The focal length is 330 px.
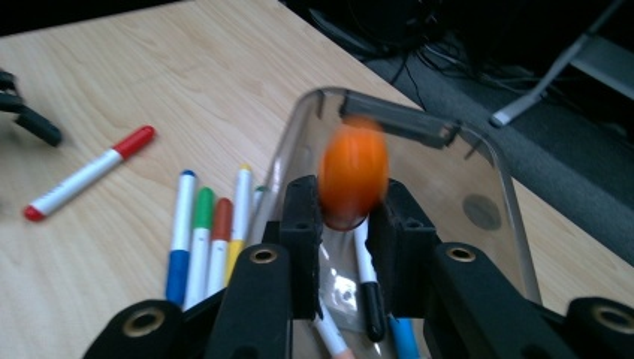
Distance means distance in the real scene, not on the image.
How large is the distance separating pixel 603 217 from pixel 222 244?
1620mm

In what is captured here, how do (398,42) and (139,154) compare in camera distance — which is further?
(398,42)

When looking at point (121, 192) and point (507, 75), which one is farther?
point (507, 75)

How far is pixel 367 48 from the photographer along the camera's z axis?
1.714 m

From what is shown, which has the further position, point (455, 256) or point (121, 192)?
point (121, 192)

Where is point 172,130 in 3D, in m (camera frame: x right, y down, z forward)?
(-0.163, -0.055, 0.369)

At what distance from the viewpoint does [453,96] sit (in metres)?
1.639

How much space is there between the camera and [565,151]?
1525 mm

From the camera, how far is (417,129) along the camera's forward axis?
268 millimetres

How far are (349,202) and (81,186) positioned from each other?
1.017 feet

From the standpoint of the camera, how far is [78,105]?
1.204 feet

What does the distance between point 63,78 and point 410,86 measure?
4.928ft

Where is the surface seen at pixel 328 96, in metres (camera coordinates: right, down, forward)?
(0.009, -0.065, 0.254)

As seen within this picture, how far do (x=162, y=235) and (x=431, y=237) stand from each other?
11.02 inches

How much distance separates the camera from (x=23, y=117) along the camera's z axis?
30.3 cm

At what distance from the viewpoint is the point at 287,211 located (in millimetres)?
82

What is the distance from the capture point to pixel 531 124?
1607 mm

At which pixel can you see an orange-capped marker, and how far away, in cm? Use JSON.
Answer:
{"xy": [353, 177], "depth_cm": 8.4}
